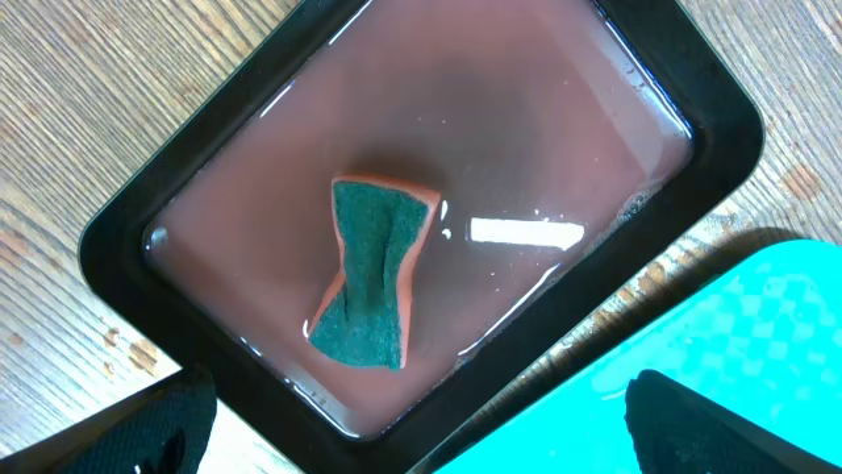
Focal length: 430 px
Does the TCP fall short of the green-topped orange sponge at pixel column 375, row 274 after 5cm along its heading?
=> yes
how much do we shift the wrist sideways to center the fingers on the green-topped orange sponge at pixel column 375, row 274
[cm] Round it. Reply in plain English.
=> 2cm to the left, roughly.
